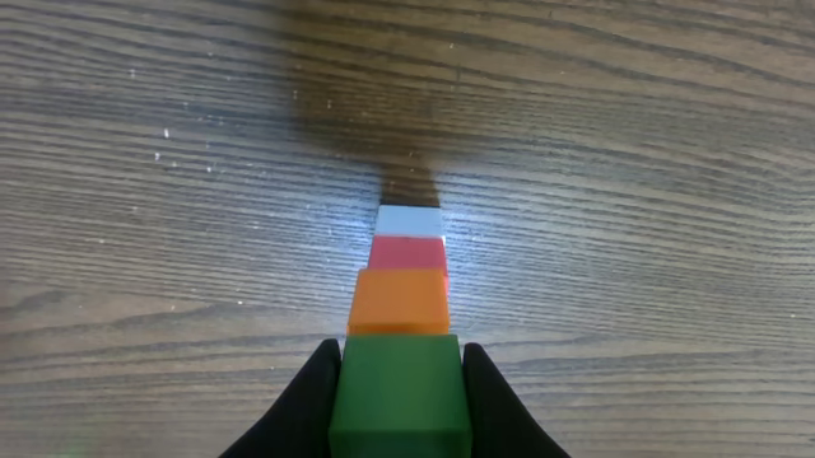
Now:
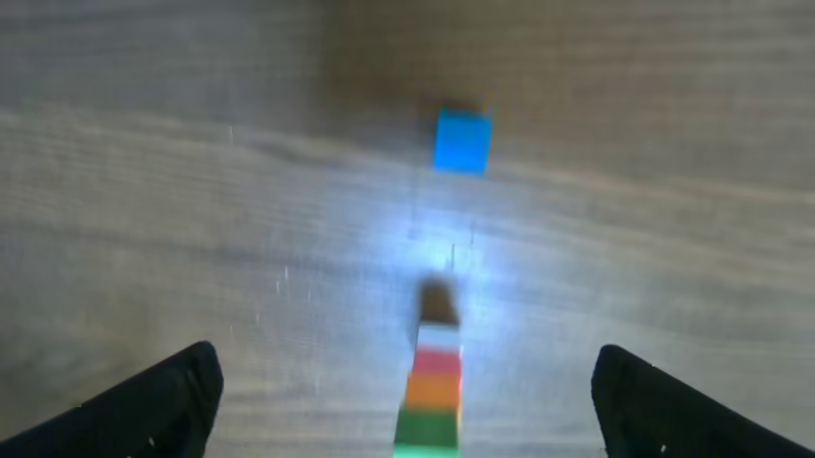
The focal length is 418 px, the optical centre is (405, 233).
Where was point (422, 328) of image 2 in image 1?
[386, 206]
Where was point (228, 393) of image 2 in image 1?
[120, 317]
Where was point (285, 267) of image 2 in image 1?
[170, 123]
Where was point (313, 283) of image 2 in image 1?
[218, 146]
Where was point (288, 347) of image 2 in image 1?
[195, 249]
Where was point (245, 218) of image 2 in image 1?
[85, 36]
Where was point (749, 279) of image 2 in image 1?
out of view
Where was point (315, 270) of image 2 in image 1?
[217, 125]
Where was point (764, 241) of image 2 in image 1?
out of view
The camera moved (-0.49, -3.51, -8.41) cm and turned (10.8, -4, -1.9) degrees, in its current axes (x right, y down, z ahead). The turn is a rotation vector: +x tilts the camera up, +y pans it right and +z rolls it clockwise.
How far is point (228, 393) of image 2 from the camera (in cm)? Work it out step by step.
In image 1: (120, 317)
Lens distortion: small
With the camera's turn undone = (120, 317) rotated by (-10.8, 4, 1.9) degrees = (143, 388)
Shift in x = 143 - 228 = -85 px
Pixels from centre = 143 - 405 = -262 px
Depth = (focal length * move right - pixels from centre * move ahead) / shift = (418 * (-0.49) - (-262) * (-8.41)) / (-85) = (-204.82 - 2203.42) / (-85) = -2408.24 / (-85) = 28.3 cm
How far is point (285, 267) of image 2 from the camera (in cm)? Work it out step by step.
In image 1: (170, 123)
Lens distortion: small
With the camera's turn undone = (170, 123) rotated by (-10.8, 4, 1.9) degrees = (216, 200)
Shift in x = 216 - 285 = -69 px
Pixels from centre = 216 - 405 = -189 px
Depth = (focal length * move right - pixels from centre * move ahead) / shift = (418 * (-0.49) - (-189) * (-8.41)) / (-69) = (-204.82 - 1589.49) / (-69) = -1794.31 / (-69) = 26.0 cm
